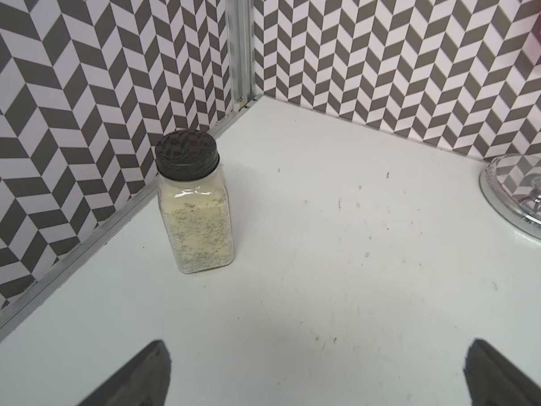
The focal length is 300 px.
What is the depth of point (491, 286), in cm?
30.5
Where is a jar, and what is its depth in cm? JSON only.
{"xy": [191, 188], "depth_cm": 23.0}
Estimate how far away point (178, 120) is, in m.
0.459
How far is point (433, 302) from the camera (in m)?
0.286
